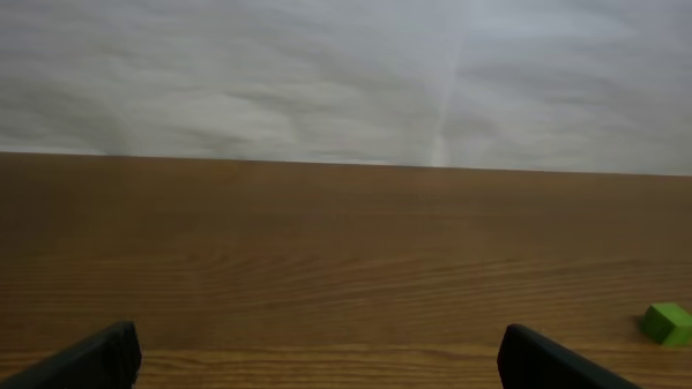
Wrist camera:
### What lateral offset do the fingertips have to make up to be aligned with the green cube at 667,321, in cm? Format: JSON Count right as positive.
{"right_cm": 31.1}

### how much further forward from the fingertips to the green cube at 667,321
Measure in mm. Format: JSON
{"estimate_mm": 192}

